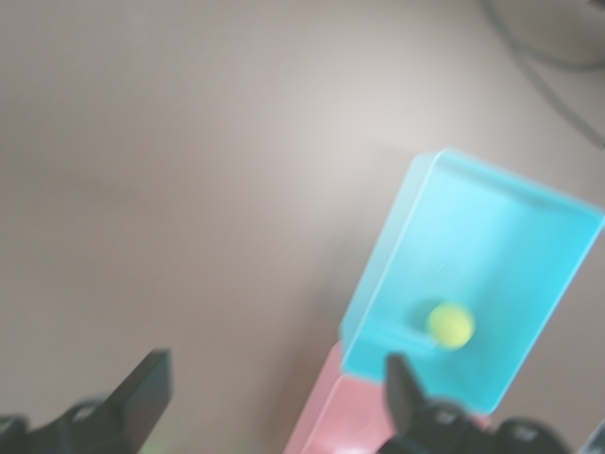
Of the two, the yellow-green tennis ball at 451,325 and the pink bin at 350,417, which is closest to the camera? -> The yellow-green tennis ball, by the look of it.
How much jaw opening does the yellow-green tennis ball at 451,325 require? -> 6.3cm or so.
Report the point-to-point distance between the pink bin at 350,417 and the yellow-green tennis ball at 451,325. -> approx 23.6cm
